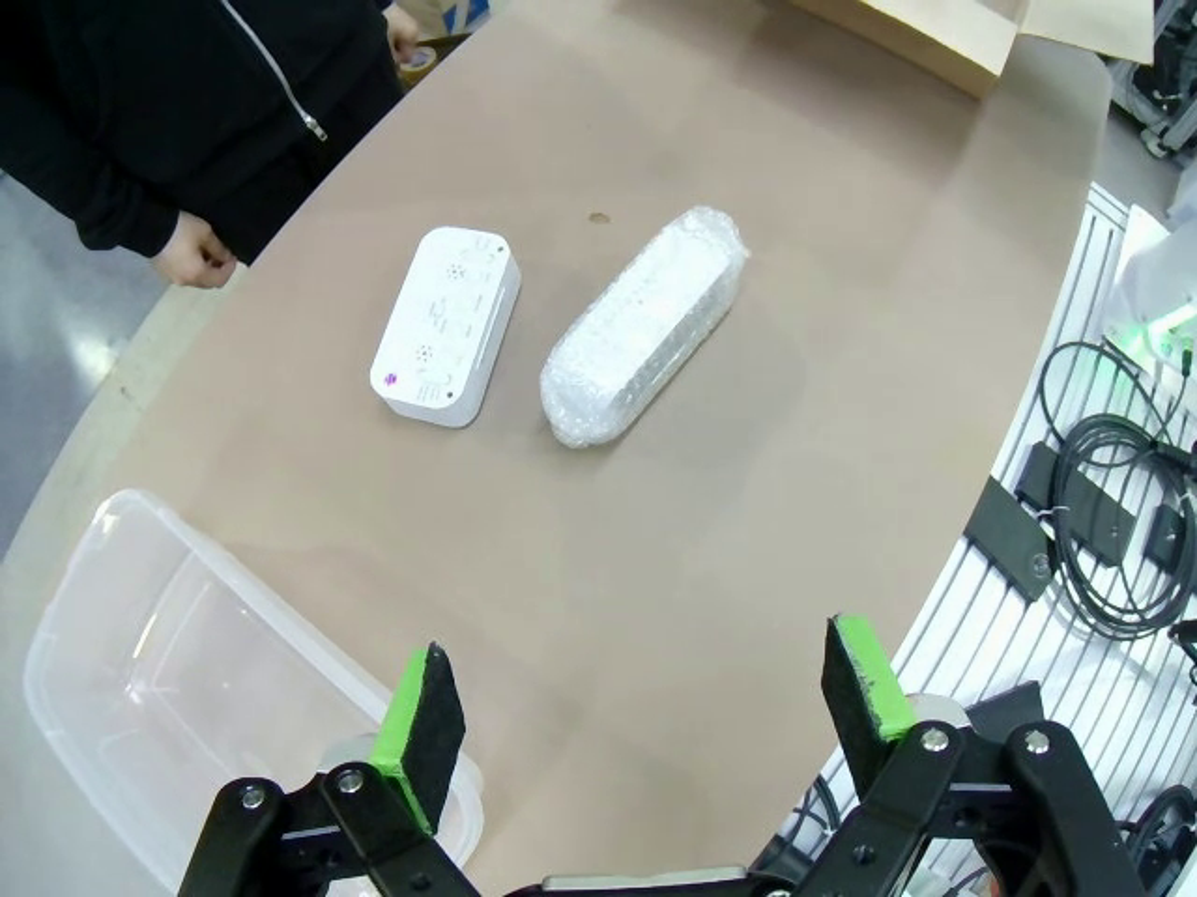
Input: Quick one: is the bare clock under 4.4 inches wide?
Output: yep
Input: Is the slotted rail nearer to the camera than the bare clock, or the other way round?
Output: the bare clock
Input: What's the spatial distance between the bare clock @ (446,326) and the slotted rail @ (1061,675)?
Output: roughly 25.3 inches
